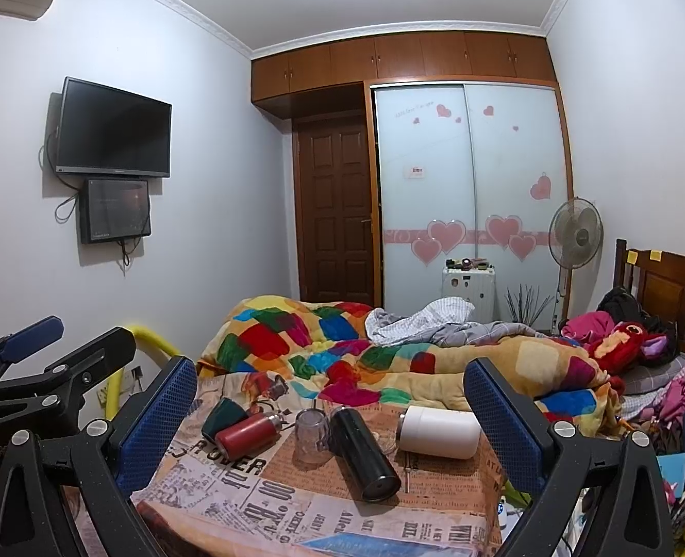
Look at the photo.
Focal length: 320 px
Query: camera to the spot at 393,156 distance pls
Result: ~2.2 m.
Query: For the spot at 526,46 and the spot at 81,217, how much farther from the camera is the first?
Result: ~0.7 m.
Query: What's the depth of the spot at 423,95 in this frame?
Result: ~2.1 m.
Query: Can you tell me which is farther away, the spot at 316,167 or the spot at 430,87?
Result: The spot at 316,167.
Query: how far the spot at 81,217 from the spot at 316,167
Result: ~2.3 m.
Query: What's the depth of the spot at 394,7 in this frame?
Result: ~1.7 m.
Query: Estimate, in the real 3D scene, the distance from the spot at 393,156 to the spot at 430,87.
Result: ~0.6 m.
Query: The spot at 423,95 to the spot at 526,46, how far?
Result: ~1.0 m.
